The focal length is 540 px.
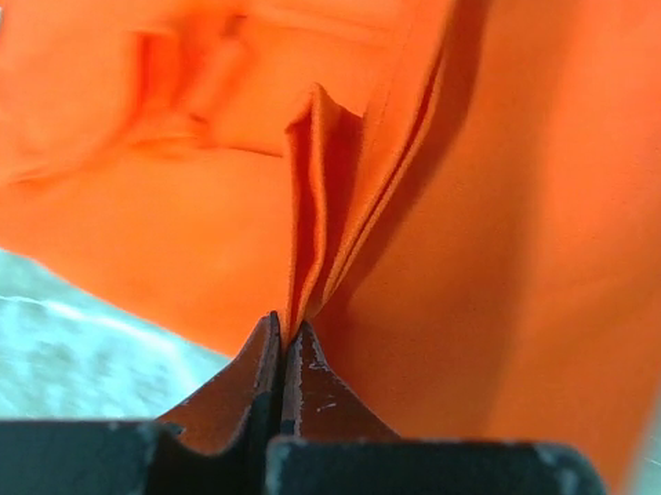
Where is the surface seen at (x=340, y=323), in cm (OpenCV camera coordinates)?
(0.3, 2.7, 19.3)

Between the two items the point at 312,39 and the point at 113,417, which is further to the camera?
the point at 113,417

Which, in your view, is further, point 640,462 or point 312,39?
point 312,39

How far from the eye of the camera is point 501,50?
7.91 inches

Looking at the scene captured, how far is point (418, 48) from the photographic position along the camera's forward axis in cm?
19.9

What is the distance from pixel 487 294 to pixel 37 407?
261 mm

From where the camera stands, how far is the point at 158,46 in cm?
26.5

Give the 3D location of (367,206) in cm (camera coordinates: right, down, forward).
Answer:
(1.2, -1.3, 17.5)

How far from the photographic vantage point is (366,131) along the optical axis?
19.2 cm

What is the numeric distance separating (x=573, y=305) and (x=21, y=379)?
0.981 feet

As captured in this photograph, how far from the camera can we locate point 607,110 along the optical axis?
0.19 meters

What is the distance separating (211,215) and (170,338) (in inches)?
2.63

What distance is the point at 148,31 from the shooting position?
0.27 meters

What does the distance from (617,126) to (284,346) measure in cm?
14.2

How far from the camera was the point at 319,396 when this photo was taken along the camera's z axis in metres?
0.09

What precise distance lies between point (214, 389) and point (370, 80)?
0.17 metres

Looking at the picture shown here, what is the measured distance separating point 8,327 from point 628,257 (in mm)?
327

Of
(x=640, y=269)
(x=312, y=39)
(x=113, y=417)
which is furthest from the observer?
(x=113, y=417)

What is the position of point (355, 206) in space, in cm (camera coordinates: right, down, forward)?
(0.8, -1.3, 17.4)

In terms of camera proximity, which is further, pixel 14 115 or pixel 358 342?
pixel 14 115

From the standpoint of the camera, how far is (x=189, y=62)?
0.26m

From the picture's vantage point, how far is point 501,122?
0.656ft

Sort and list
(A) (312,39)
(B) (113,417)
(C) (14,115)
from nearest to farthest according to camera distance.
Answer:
(A) (312,39)
(B) (113,417)
(C) (14,115)
